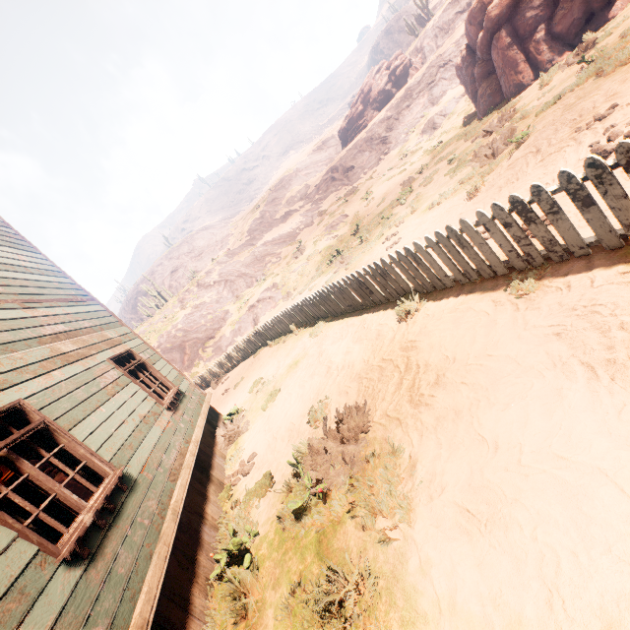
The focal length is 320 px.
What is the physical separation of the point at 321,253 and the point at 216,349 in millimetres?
11127

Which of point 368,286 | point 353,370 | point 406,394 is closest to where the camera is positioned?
point 406,394

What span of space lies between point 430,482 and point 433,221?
8.31 meters

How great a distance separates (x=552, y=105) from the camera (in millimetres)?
8180

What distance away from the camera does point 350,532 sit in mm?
3064

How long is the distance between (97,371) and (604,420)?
6.94 meters

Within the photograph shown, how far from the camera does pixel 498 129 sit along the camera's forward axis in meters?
12.1

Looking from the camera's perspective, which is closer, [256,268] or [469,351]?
[469,351]

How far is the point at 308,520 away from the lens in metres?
3.59

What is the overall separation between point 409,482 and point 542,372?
1.58m

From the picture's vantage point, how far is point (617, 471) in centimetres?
191

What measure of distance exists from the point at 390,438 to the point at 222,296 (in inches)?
1133

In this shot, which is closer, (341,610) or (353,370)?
(341,610)

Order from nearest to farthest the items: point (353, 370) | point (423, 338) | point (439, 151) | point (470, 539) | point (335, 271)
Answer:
point (470, 539), point (423, 338), point (353, 370), point (335, 271), point (439, 151)

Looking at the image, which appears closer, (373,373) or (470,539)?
(470,539)

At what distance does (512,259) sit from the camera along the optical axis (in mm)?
4207

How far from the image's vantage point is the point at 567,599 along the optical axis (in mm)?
1660

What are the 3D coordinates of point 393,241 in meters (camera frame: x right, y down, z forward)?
(2.73, -2.56, 10.99)

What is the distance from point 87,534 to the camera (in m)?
3.12

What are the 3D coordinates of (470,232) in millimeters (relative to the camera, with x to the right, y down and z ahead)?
(2136, -1132, 4340)

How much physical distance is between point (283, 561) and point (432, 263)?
15.2ft

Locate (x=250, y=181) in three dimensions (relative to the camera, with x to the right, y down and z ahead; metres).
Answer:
(-15.68, -32.45, 76.62)

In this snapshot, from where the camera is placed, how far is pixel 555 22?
1328cm
